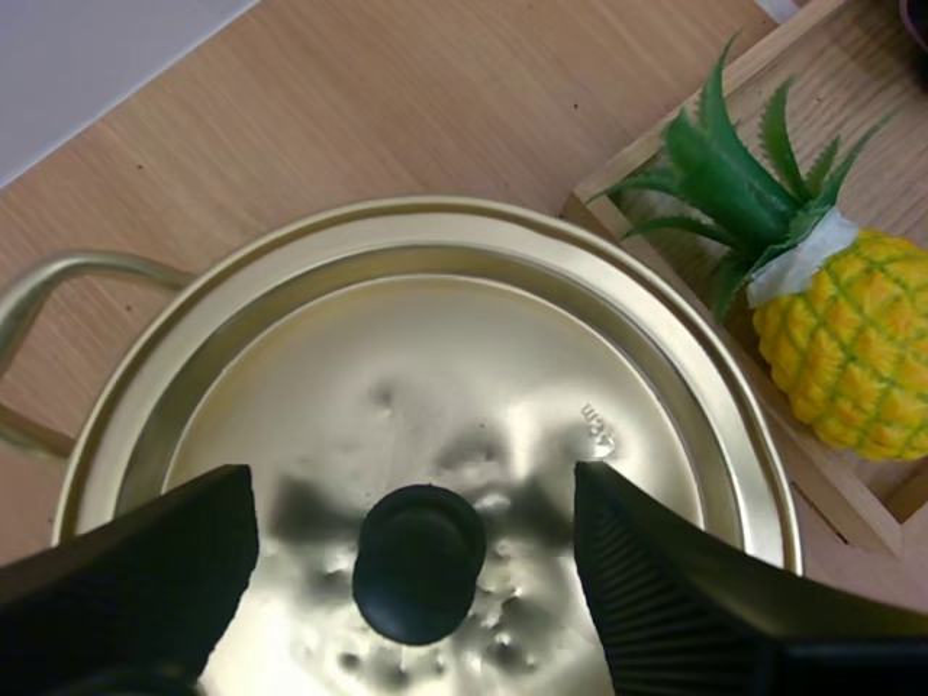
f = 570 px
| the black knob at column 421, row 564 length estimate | 3.4 centimeters |
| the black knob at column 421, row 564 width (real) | 2.3 centimeters |
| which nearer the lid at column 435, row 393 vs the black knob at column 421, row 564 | the black knob |
